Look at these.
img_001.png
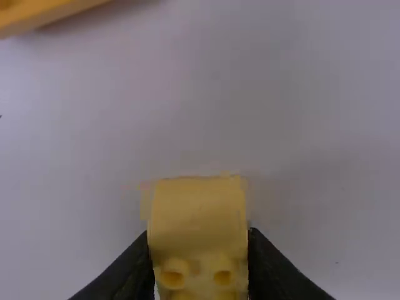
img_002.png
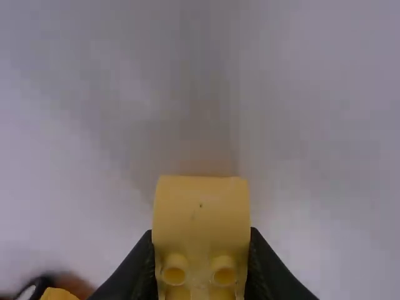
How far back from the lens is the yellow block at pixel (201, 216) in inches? Its depth is about 3.1 inches.
